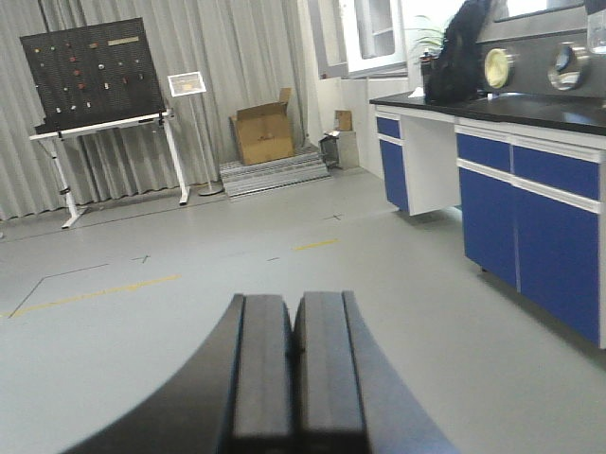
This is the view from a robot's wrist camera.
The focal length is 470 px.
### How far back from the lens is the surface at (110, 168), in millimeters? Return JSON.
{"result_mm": 4771}

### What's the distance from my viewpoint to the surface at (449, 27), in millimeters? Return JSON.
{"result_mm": 2031}

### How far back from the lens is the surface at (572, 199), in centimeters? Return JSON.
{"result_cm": 139}

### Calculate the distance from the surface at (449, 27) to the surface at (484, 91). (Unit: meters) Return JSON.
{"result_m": 0.31}

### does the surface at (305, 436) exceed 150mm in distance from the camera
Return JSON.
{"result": false}

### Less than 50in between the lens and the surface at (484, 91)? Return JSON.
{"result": false}

